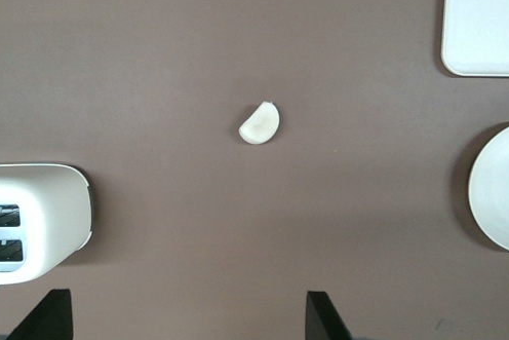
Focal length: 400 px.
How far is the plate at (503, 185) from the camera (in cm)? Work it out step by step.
Physical size: about 17.0 cm
Opposite edges: (503, 130), (503, 247)
Size in pixels = 247 - 130 = 117 px
Depth = focal length * physical size / size in pixels = 400 * 17.0 / 117 = 58.1 cm
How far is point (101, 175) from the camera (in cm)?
61.1
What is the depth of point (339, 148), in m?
0.595
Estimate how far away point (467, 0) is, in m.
0.566
